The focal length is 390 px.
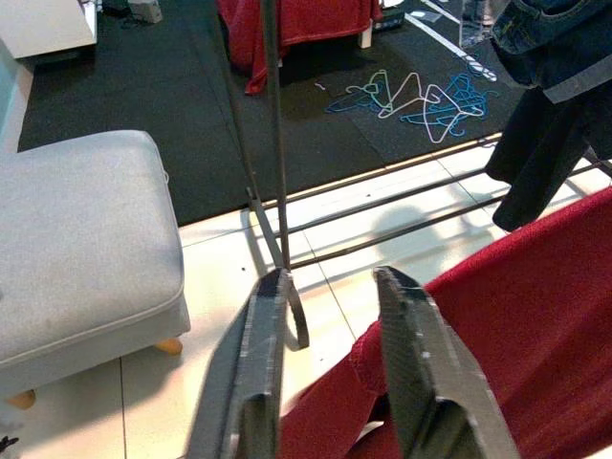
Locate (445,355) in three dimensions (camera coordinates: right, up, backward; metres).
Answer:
(0.027, -0.025, -0.075)

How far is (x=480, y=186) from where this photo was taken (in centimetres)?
135.9

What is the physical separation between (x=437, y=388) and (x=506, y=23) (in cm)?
74.3

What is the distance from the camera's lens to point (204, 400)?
6.8cm

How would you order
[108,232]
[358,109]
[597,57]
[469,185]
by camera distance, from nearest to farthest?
[597,57] → [108,232] → [469,185] → [358,109]

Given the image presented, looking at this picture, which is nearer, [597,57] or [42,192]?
[597,57]

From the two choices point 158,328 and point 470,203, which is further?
point 470,203

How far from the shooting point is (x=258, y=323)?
0.081 metres

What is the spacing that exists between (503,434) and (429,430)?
0.52 inches

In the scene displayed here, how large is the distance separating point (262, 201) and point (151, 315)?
70.3 cm

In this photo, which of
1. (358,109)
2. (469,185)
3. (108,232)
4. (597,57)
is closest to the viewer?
(597,57)

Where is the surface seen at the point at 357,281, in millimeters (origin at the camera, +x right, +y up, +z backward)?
(142, -158, -1134)

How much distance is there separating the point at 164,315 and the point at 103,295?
11.9cm

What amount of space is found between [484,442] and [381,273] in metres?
0.051

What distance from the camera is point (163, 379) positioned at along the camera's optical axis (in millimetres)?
958

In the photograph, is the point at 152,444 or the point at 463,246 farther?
the point at 463,246

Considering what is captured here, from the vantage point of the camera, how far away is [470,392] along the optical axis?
0.224 feet

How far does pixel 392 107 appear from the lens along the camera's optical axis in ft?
5.520

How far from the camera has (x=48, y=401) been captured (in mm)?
927

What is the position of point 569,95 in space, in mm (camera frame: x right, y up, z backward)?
(443, 224, -654)

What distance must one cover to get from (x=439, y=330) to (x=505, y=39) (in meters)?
0.727

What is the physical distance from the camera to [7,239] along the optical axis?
758 mm

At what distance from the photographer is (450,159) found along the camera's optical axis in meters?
1.453
